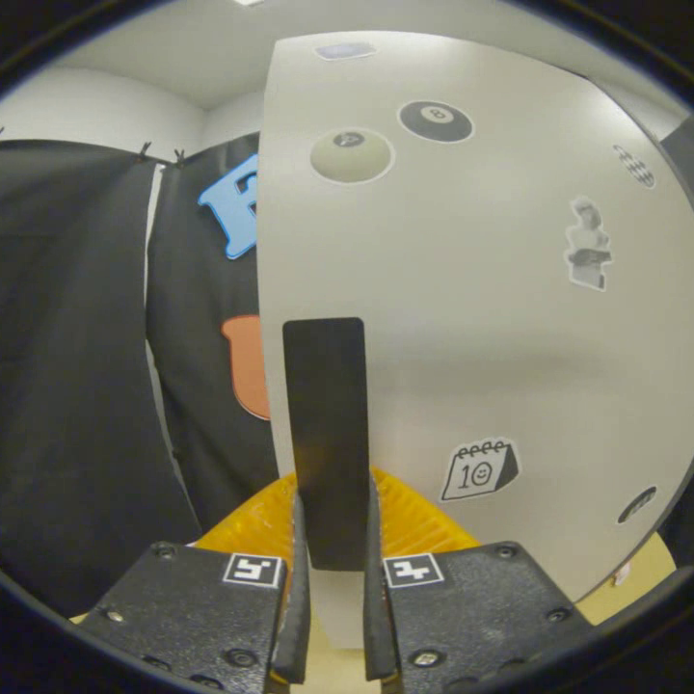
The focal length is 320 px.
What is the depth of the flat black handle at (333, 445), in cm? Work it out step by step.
Real size: about 3.1 cm
Edge pixels: (292, 447), (367, 444)
Apparent size = sqrt((367 - 292)^2 + (447 - 444)^2) = 75 px
Depth = focal length * real size / apparent size = 320 * 3.1 / 75 = 13.2 cm
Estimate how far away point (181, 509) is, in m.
0.951
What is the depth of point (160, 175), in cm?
90.3
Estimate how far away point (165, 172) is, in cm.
89.8
